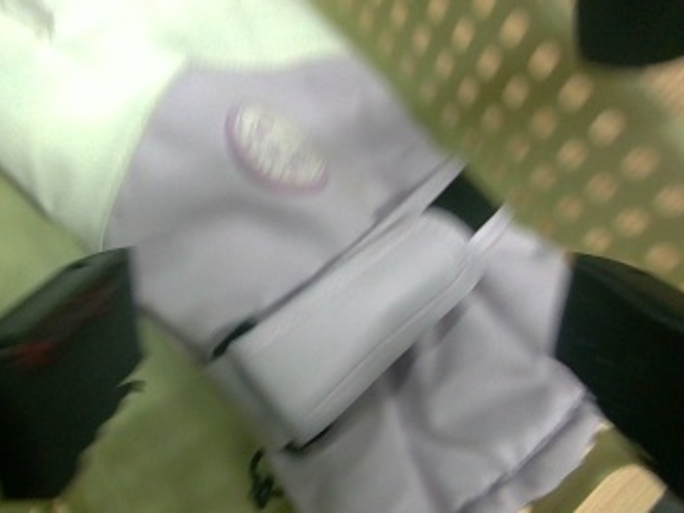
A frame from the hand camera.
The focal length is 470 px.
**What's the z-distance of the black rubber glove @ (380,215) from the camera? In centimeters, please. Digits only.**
Not found.

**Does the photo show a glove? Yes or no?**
Yes.

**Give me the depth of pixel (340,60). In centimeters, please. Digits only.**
14.9

